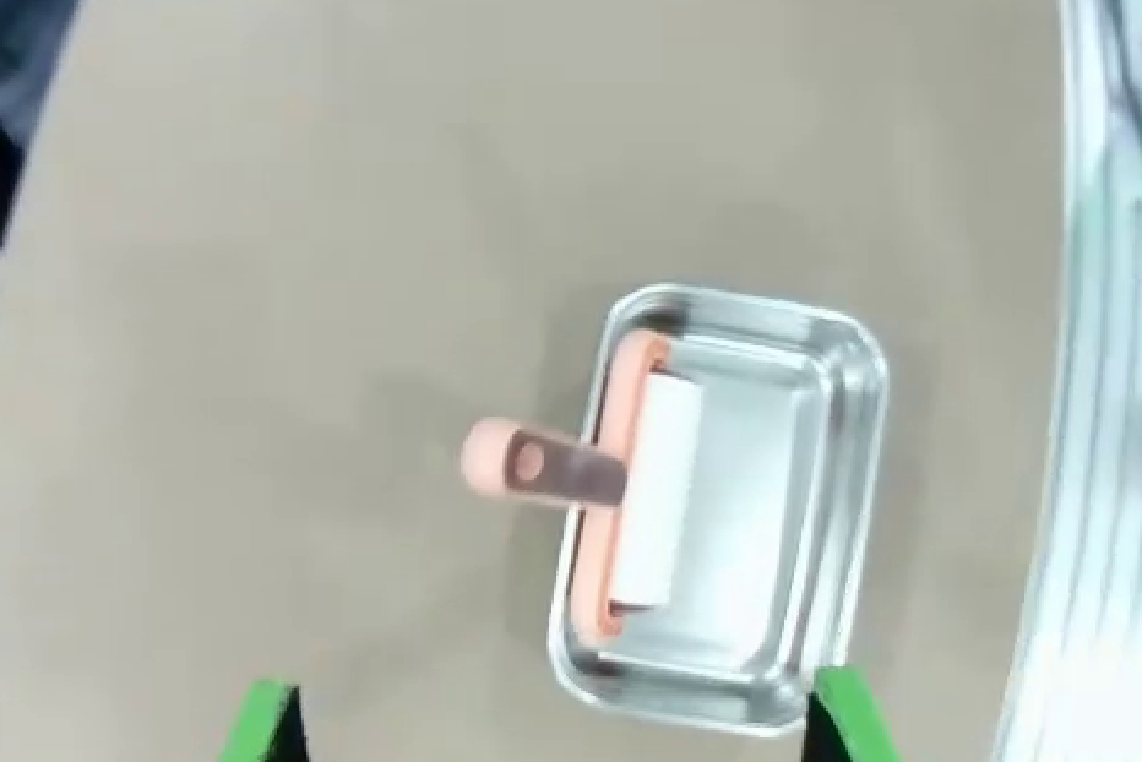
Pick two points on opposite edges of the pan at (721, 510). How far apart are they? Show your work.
True size ≈ 18.6 cm
Edges: (683, 723), (756, 298)
Size in the image = √((756 − 683)² + (723 − 298)²) = 431 px
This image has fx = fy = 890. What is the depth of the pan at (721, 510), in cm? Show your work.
Distance from the camera = focal length × true size ÷ size in the image = 890 × 18.6 ÷ 431 = 38.4 cm
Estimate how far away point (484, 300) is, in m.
0.43
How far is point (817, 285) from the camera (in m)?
0.43
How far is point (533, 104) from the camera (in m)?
0.44
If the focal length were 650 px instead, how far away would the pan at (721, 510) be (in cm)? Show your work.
Distance from the camera = focal length × true size ÷ size in the image = 650 × 18.6 ÷ 431 = 28.1 cm
